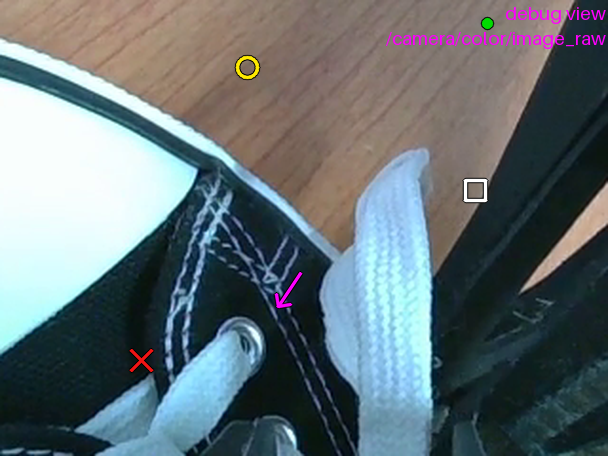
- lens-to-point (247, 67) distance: 17 centimetres
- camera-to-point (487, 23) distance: 20 centimetres
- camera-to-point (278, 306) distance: 12 centimetres
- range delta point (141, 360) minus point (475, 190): -7 centimetres
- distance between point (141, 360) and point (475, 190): 10 centimetres
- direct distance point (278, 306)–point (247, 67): 7 centimetres
